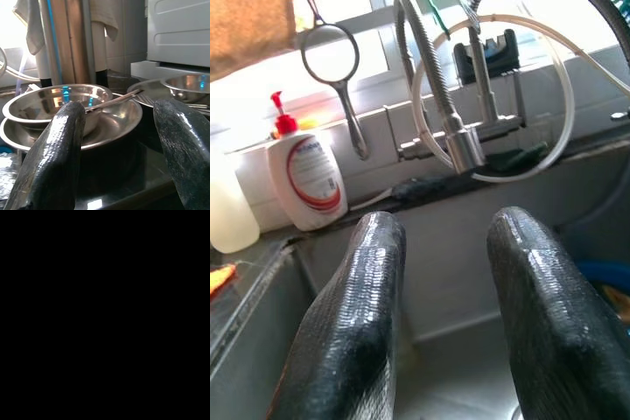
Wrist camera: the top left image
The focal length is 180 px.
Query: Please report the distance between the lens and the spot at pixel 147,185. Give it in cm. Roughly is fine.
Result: 17cm.
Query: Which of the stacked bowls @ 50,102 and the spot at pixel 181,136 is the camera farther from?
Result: The stacked bowls @ 50,102.
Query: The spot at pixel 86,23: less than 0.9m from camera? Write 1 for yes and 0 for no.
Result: 1
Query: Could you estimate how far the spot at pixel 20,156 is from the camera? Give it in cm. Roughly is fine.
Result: 19cm.
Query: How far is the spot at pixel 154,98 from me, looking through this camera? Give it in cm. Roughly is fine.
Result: 34cm.
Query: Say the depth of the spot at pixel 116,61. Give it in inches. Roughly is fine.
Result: 29in.
